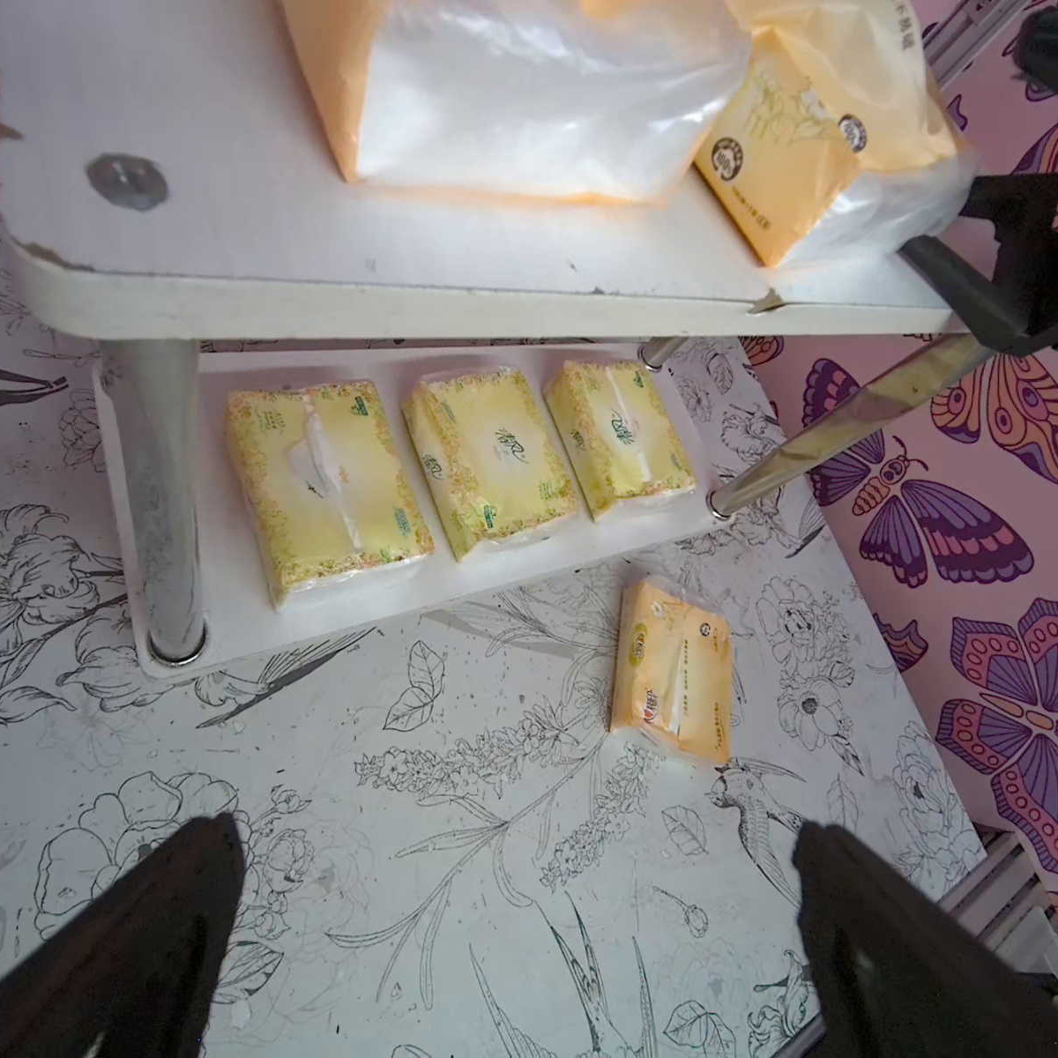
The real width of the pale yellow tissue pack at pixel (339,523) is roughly 92 mm.
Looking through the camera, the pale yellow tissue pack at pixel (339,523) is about 342 mm away.
